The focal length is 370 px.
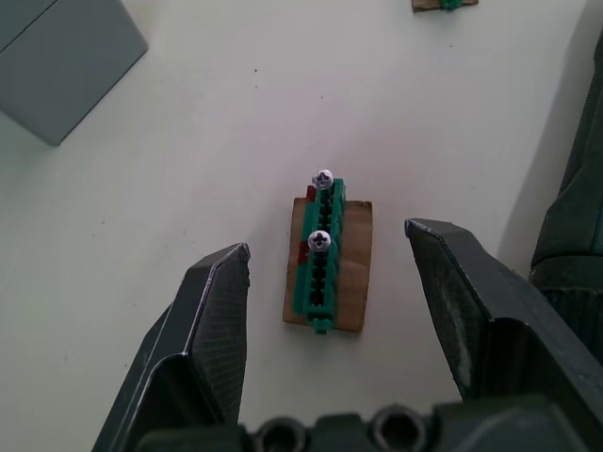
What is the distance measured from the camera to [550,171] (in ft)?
0.409

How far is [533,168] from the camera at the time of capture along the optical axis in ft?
0.413

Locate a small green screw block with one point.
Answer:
(321, 252)

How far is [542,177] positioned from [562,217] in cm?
3.3

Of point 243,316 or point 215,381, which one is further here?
point 243,316

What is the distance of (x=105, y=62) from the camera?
162 mm

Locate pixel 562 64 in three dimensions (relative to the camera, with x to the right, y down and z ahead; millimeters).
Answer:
(101, -62, 141)

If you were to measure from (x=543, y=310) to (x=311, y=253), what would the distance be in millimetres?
60

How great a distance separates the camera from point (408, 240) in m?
0.119

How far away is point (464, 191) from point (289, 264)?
2.51 inches

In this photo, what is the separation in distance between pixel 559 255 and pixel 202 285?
0.276 ft

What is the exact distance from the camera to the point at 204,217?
133 millimetres

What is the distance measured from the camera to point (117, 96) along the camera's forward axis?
0.535ft

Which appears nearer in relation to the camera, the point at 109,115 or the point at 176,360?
the point at 176,360

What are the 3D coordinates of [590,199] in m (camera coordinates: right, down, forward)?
(0.073, -0.006, 0.091)

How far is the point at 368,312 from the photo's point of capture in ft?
0.367

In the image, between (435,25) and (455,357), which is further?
(435,25)

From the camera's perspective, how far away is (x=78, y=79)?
6.18 inches
